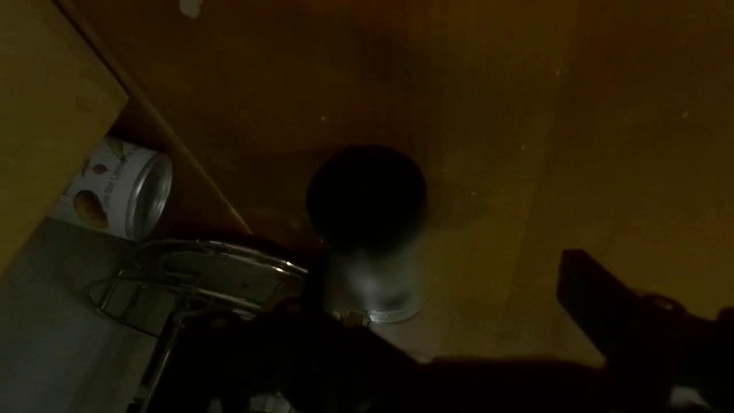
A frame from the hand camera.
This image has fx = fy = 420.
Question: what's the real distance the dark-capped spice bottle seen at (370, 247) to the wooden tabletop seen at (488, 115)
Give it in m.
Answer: 0.06 m

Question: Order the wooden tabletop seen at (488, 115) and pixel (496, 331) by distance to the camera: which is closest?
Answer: The wooden tabletop seen at (488, 115)

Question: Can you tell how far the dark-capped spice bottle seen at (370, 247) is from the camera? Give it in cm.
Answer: 15 cm

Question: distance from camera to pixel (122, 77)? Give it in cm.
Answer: 16 cm

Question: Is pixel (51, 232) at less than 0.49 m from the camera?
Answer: Yes

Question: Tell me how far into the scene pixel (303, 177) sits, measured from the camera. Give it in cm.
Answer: 19 cm

